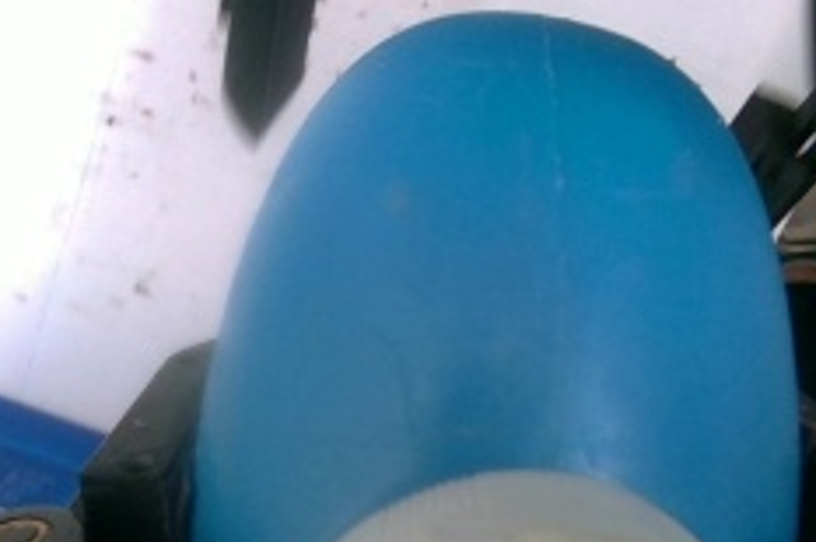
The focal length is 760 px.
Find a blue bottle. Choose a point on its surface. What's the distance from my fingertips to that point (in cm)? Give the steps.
Where the fingertips would meet: pixel (444, 390), depth: about 11.4 cm
Blue bottle: pixel (509, 298), depth: about 6.9 cm
Forward = object depth - fingertip depth = 6.9 - 11.4 = -4.5 cm
Right of the fingertips: about 0.2 cm
Down from the fingertips: about -1.1 cm
Straight-line distance = sqrt(forward^2 + right^2 + down^2) = sqrt((-4.5)^2 + 0.2^2 + (-1.1)^2) = 4.6 cm
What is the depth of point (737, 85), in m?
0.32
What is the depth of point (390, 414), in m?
0.07
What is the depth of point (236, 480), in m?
0.07
